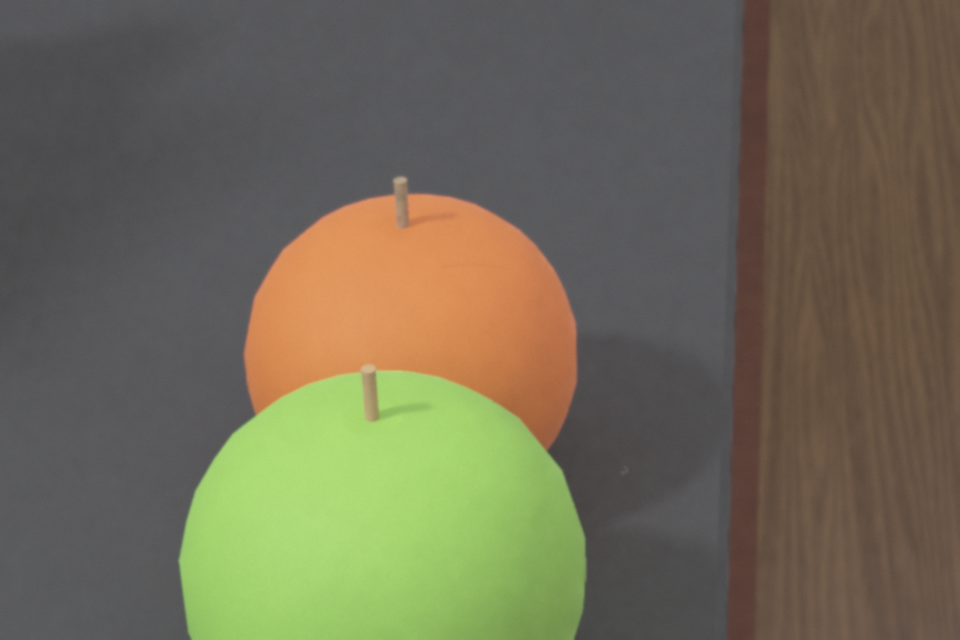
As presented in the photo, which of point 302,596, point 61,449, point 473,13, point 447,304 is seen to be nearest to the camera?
point 302,596

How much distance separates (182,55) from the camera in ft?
2.31

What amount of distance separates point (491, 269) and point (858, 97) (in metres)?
1.76

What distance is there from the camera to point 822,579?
1711 millimetres

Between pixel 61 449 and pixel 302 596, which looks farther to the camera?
pixel 61 449

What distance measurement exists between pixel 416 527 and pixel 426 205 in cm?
10.0

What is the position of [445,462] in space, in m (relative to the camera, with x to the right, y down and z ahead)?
(-0.006, 0.024, 0.444)

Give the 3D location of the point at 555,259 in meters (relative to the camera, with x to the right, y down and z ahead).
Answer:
(0.017, -0.014, 0.612)

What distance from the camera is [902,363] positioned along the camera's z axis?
6.258 ft

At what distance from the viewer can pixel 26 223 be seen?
0.64 meters

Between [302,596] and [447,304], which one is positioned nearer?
[302,596]

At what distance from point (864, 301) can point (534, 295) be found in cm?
149.1

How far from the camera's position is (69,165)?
657 millimetres

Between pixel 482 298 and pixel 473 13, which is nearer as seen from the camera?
pixel 482 298

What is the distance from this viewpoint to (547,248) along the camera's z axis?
61.7 cm

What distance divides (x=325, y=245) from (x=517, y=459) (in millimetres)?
79

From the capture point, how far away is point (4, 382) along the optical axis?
580mm

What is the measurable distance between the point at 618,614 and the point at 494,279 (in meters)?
0.07

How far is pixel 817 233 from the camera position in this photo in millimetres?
2057

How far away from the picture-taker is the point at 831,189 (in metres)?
2.11

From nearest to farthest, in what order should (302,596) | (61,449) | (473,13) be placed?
(302,596), (61,449), (473,13)

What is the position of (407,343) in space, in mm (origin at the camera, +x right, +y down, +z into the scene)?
(-14, 4, 496)

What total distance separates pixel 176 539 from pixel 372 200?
0.257ft
